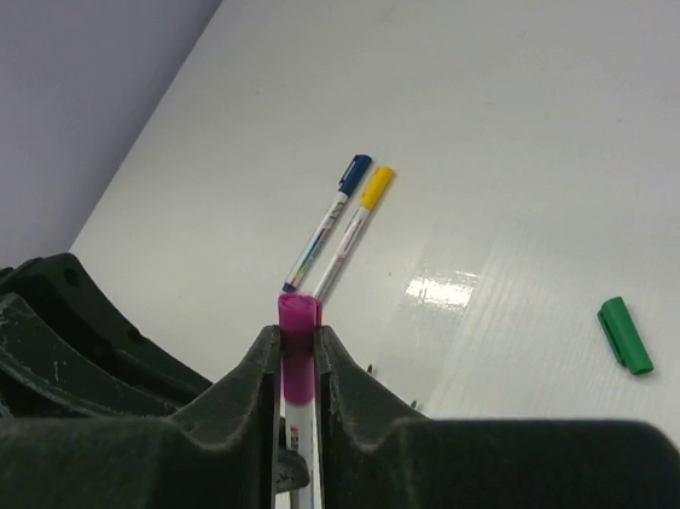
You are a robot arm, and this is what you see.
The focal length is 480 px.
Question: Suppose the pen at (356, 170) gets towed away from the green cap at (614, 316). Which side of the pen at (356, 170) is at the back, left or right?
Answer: right

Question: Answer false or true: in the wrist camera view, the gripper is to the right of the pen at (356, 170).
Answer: false

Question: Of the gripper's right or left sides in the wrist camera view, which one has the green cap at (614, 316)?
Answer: right

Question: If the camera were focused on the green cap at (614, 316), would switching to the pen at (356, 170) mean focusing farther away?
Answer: yes

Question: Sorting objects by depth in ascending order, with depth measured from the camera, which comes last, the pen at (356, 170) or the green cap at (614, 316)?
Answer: the pen

